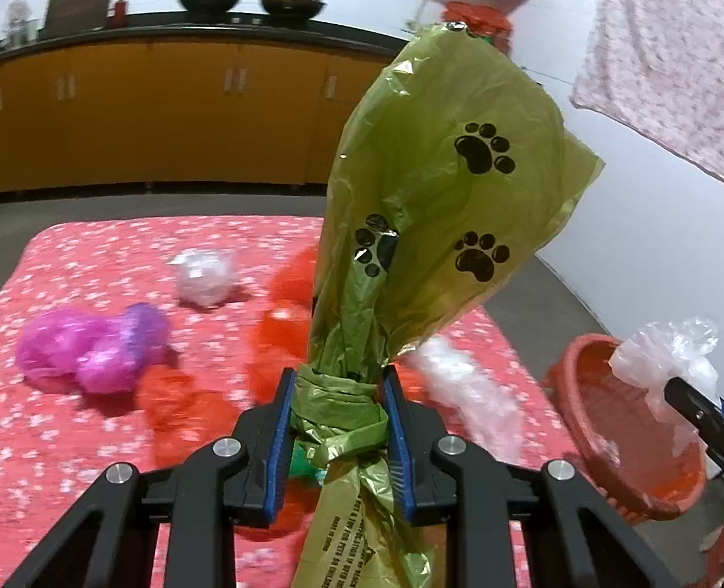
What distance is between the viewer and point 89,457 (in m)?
0.17

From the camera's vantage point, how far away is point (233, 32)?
3.549 ft

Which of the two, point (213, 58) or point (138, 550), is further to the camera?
point (213, 58)

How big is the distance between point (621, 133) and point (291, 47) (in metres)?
1.47

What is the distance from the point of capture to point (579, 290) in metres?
1.52

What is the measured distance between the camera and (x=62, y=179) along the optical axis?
1161mm

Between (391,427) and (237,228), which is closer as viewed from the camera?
(391,427)

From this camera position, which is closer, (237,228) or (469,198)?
(469,198)

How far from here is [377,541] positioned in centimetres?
8.0

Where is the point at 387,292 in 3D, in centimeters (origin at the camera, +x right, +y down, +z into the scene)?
(0.7, 0.0, 9.5)

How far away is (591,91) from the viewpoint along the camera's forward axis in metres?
1.28

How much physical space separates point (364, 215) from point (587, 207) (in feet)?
5.80

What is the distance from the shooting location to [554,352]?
118.2 centimetres

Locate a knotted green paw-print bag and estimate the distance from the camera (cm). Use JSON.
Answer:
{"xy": [436, 209], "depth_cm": 8.7}

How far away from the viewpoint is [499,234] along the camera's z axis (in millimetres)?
89

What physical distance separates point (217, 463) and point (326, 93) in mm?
1585

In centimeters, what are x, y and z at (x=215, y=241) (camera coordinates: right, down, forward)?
(-16.8, -6.1, 39.0)

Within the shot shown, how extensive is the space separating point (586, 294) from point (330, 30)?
1886 mm
